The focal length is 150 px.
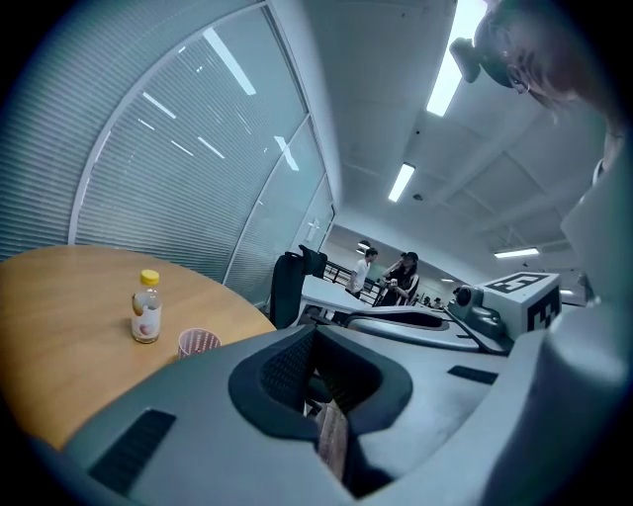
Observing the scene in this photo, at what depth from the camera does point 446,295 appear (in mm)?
4049

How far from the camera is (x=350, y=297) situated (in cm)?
176.7

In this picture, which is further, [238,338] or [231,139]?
[231,139]

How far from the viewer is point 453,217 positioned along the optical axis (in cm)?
317.8

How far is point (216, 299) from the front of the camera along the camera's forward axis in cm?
55.9

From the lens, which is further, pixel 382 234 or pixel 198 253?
pixel 382 234

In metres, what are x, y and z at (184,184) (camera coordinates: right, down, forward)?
(-0.725, -0.385, 0.627)

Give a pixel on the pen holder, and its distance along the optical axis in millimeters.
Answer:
(199, 342), 252 millimeters

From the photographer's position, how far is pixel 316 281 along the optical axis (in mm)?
1964

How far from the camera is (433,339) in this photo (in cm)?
8.2

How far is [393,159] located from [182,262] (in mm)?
3689

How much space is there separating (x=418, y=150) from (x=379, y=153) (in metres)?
0.80

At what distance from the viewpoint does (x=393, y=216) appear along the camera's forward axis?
12.638 feet

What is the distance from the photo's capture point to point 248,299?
5.708 feet

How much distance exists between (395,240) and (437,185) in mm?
1767

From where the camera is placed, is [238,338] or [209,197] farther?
[209,197]

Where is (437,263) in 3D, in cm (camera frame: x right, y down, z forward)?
(343.6, 27.7, 353.6)

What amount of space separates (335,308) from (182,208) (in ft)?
4.49
